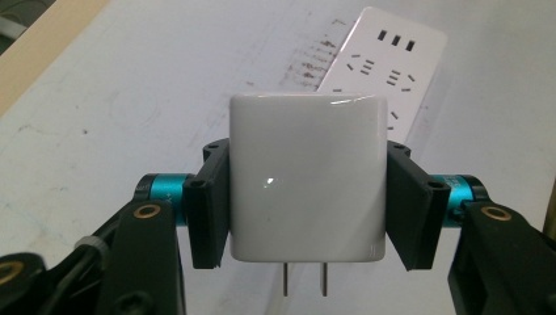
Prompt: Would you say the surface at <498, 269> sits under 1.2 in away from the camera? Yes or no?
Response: No.

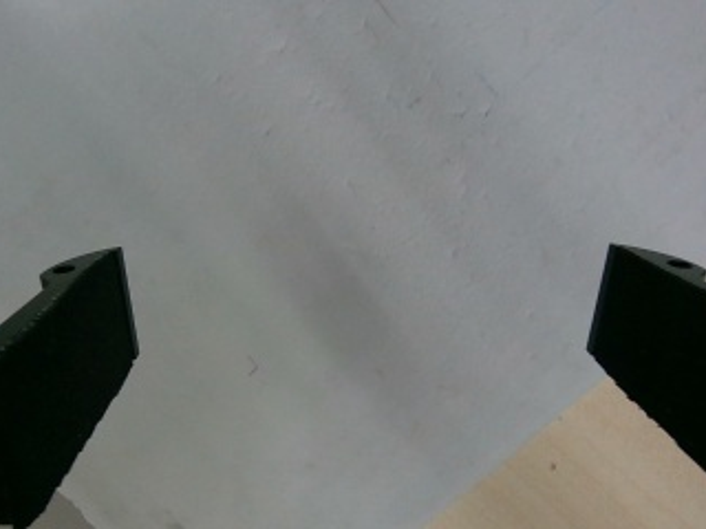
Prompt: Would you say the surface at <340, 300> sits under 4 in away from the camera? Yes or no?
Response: No.

